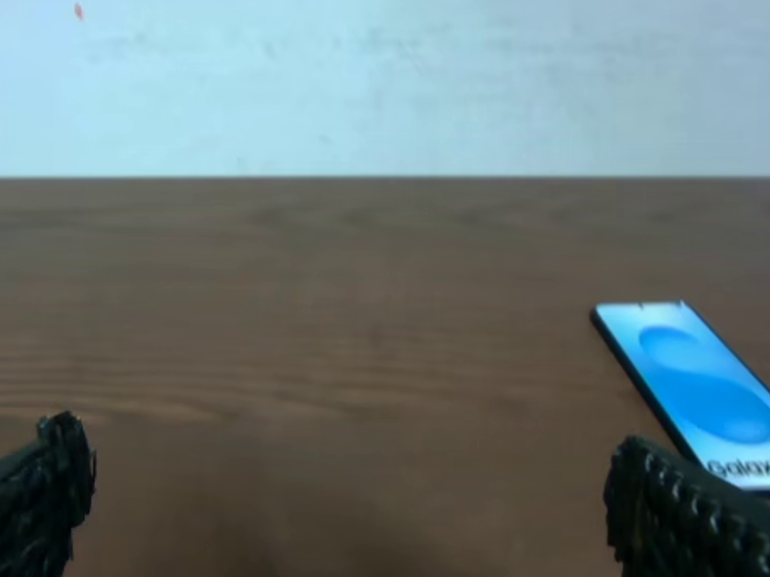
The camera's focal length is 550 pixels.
Q1. Is the fingertip distance to the phone shorter than 18 centimeters?
A: No
B: Yes
A1. A: No

